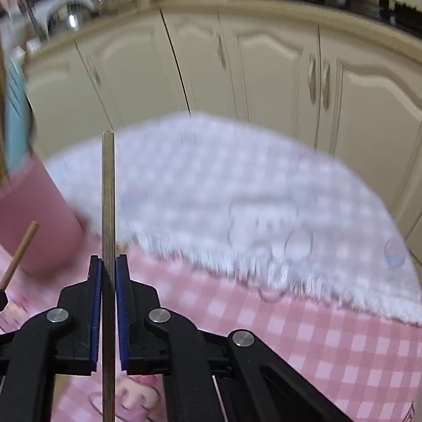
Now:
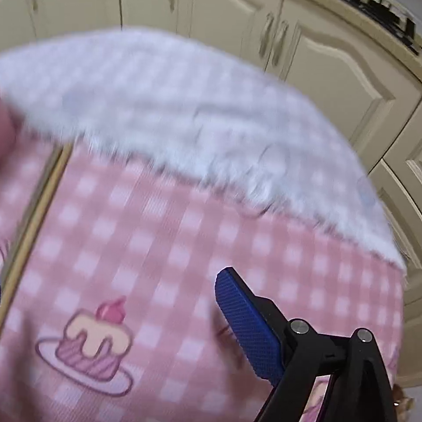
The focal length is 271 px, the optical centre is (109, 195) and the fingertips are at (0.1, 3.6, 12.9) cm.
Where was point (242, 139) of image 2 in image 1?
[270, 227]
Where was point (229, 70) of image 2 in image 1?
[265, 150]
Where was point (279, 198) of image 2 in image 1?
[296, 282]
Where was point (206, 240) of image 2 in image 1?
[227, 325]
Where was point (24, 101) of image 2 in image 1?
[88, 204]
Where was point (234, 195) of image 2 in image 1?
[255, 284]
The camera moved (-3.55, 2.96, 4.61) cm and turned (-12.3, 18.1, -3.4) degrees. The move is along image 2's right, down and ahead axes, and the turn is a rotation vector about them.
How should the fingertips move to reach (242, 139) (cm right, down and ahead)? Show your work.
In image 1: (270, 227)
Lens distortion: too large to triangulate
Depth by eye: about 18.8 cm
Right of the camera: about 10.3 cm
Down from the camera: about -4.3 cm
From the fingertips = (right, down, depth) - fingertips = (10.3, -4.3, 18.8) - (0.1, 3.6, 12.9) = (10.2, -7.9, 5.9) cm
Would the fingertips close on that exact spot? no
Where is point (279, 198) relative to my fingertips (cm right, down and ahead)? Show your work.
In image 1: (296, 282)
Lens distortion: too large to triangulate
Depth by eye: about 15.5 cm
Right of the camera: about 11.4 cm
Down from the camera: about 0.2 cm
From the fingertips = (right, down, depth) - fingertips = (11.4, 0.2, 15.5) - (0.1, 3.6, 12.9) = (11.3, -3.4, 2.6) cm
Would the fingertips close on that exact spot? no
